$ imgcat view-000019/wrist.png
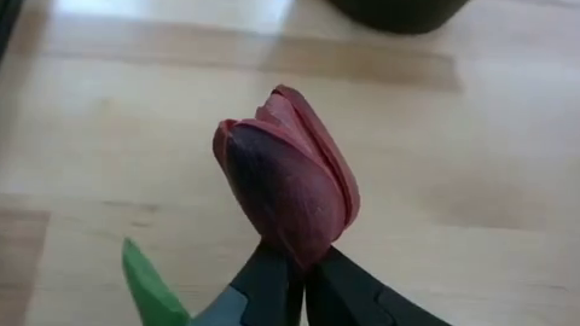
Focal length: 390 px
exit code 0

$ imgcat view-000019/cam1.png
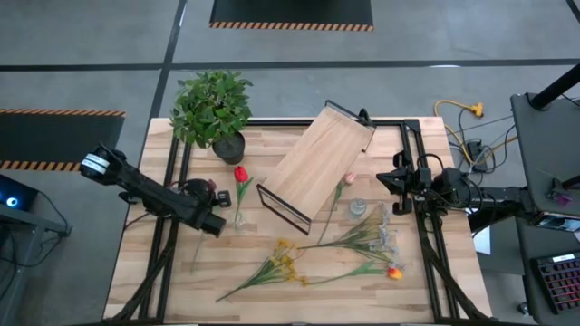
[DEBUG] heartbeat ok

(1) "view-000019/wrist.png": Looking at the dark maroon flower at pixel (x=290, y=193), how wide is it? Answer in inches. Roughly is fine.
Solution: 1 inch
